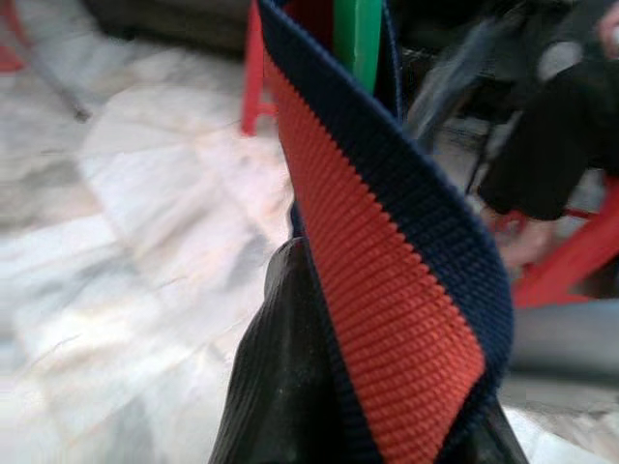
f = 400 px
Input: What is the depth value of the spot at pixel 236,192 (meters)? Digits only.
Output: 1.129
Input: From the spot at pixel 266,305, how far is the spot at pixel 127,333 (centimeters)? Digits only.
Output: 89.4
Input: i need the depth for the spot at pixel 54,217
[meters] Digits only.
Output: 0.981
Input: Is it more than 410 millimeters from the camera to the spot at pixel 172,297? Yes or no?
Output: yes
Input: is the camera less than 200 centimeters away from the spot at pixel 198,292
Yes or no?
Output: yes
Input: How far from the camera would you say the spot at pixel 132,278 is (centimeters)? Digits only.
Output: 91.7
